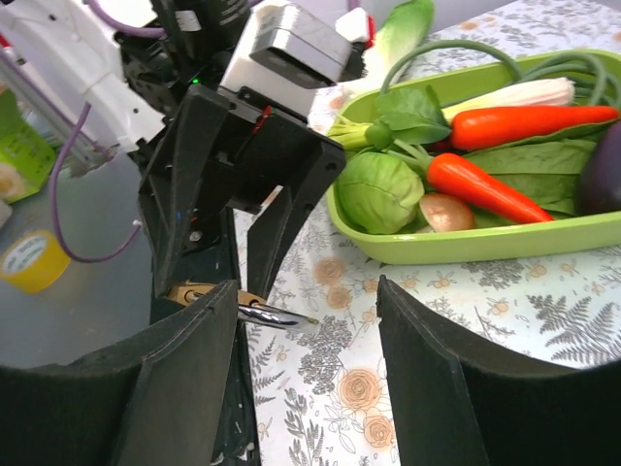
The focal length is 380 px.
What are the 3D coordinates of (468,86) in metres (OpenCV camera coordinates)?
(0.214, -0.205, 0.516)

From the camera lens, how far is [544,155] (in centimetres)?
40.8

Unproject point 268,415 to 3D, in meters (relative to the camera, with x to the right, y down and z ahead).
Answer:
(-0.042, 0.177, 0.378)

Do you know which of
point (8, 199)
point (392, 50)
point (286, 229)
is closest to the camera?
point (286, 229)

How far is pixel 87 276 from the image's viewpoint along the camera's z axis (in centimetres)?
59.4

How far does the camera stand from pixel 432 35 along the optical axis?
2.459ft

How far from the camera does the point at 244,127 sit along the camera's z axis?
24.1 cm

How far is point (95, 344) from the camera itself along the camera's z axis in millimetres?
501

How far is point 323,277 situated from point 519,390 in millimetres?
417

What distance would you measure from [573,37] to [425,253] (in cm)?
52.2

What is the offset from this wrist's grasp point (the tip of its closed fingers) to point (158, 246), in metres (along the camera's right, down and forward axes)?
(-0.094, -0.014, 0.090)

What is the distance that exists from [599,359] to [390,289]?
311 mm

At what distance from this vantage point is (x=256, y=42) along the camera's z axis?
204 millimetres

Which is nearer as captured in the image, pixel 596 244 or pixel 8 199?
pixel 596 244

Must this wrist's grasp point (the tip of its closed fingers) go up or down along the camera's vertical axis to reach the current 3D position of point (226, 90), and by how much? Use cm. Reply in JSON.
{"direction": "up", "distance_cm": 10.6}

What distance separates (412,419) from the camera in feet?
0.319

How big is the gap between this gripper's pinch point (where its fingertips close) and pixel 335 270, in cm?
31.8

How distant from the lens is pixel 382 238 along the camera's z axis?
0.374 meters

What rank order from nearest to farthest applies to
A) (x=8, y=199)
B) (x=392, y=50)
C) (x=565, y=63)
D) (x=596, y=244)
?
(x=596, y=244) → (x=565, y=63) → (x=392, y=50) → (x=8, y=199)

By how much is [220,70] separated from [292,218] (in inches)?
4.85

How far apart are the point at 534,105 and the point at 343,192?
233 millimetres

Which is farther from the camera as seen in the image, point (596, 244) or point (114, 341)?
point (114, 341)

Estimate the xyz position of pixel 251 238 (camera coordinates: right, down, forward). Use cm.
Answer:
(-4.4, 0.1, 28.7)

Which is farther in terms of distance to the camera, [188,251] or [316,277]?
[188,251]

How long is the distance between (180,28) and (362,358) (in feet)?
1.074

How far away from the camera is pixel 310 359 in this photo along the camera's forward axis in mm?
402

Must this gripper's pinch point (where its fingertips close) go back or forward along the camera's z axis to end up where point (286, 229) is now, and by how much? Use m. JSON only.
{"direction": "forward", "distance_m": 0.107}
